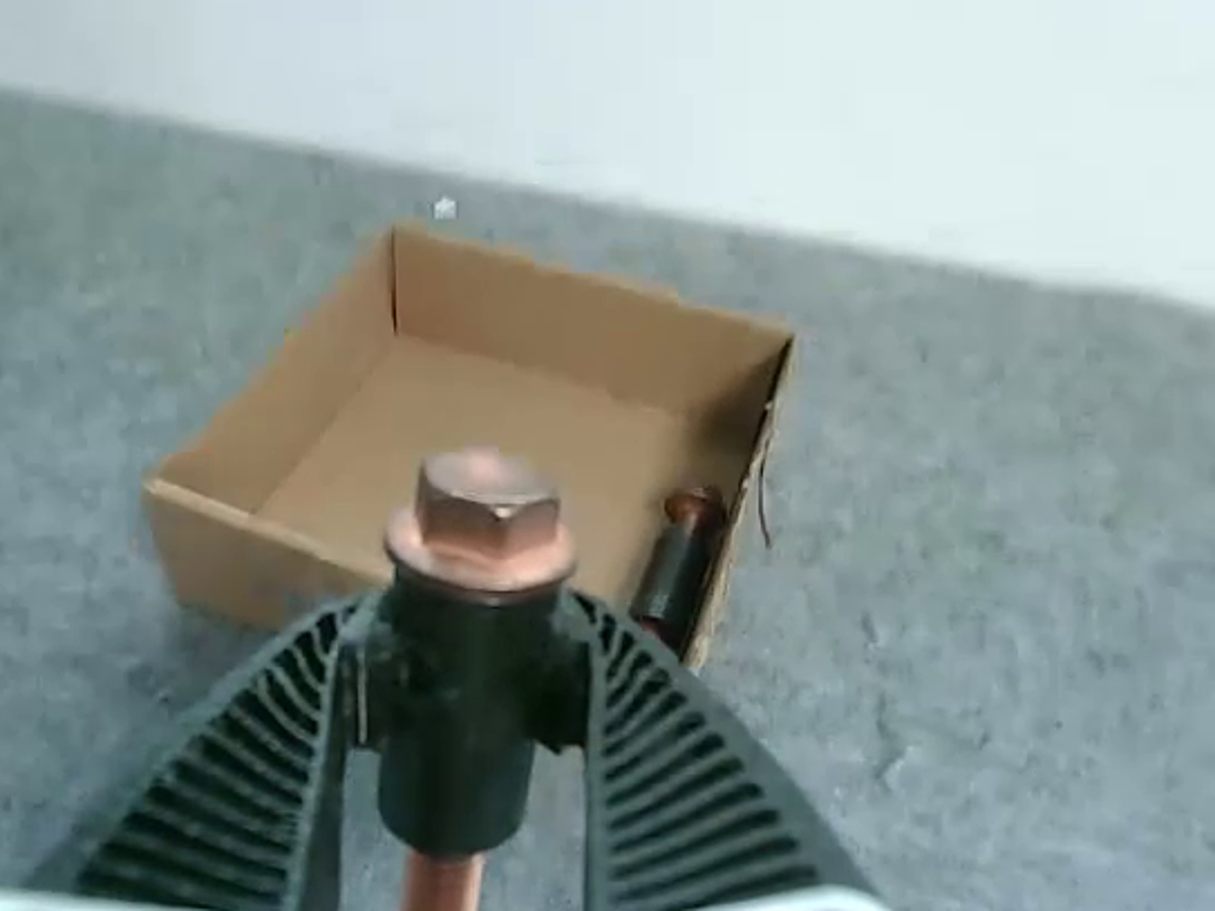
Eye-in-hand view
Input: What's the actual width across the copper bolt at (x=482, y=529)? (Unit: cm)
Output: 1.8 centimeters
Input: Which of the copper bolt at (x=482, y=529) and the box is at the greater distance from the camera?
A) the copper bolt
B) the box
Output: B
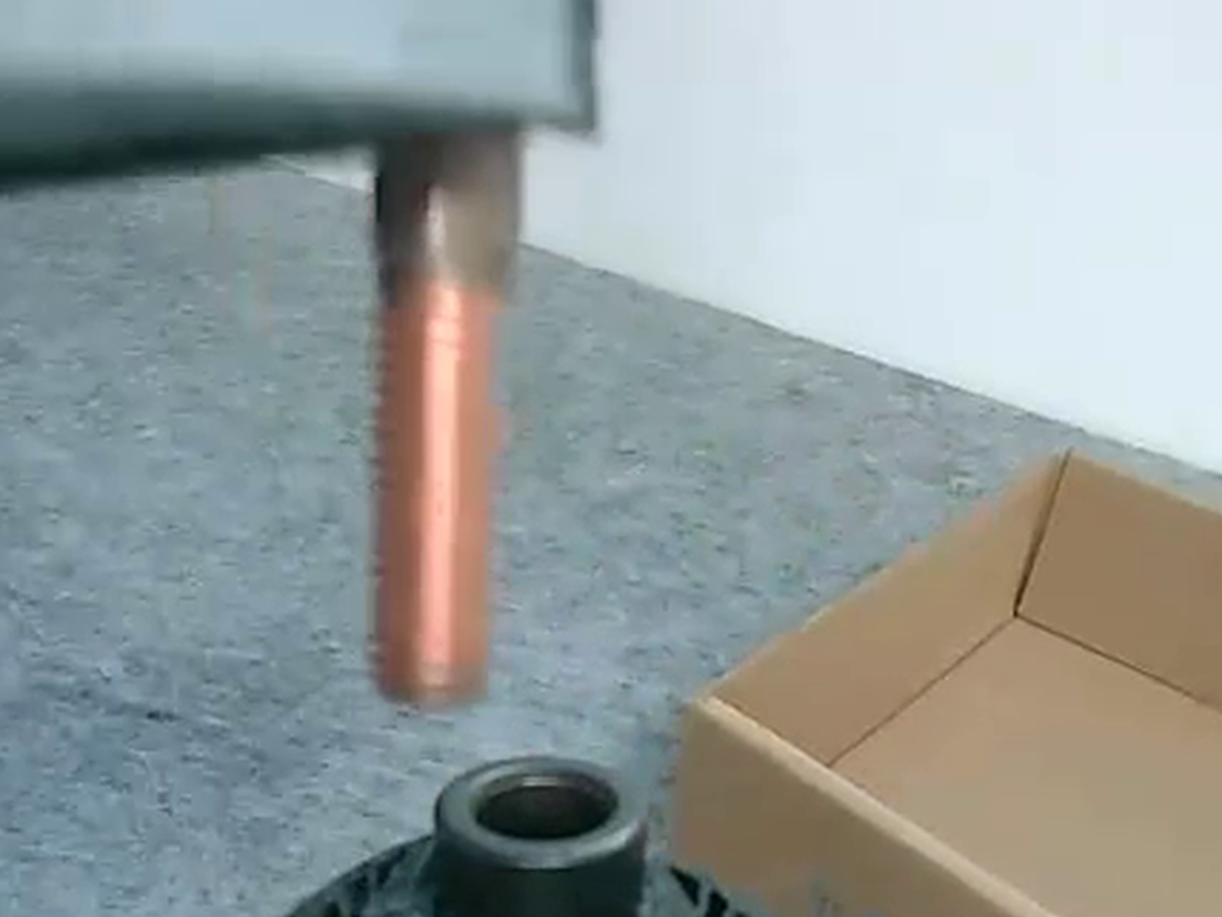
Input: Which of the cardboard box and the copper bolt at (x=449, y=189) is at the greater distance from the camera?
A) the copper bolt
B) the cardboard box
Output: B
